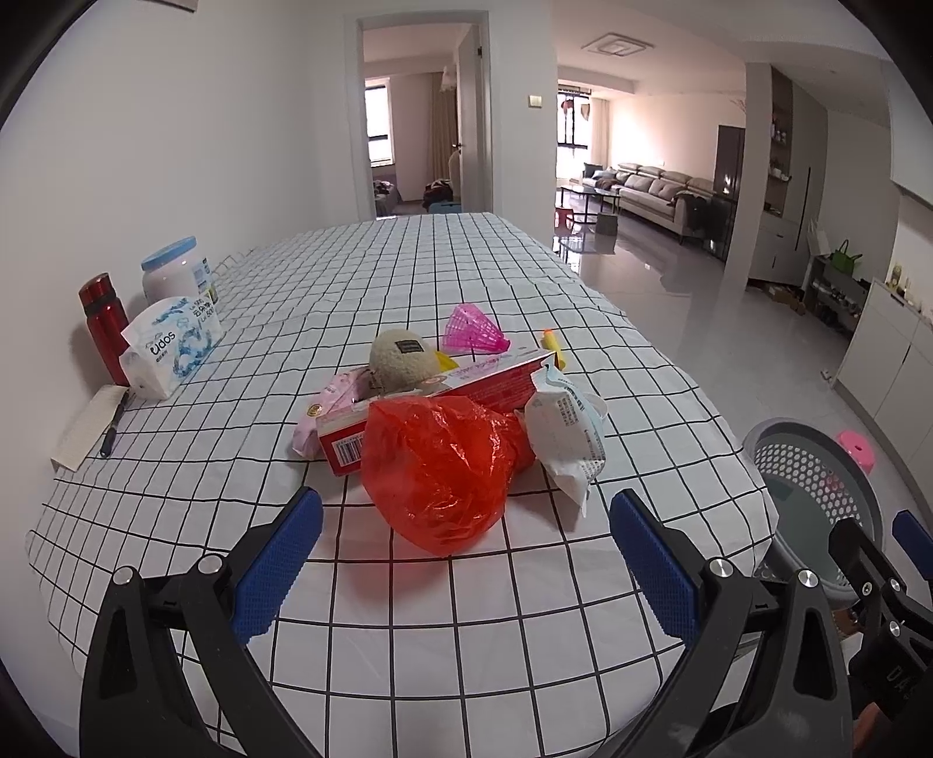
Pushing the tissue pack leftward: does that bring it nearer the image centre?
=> no
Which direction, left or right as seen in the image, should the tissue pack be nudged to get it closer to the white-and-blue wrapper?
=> right
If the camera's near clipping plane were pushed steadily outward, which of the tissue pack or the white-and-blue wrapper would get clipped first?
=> the white-and-blue wrapper
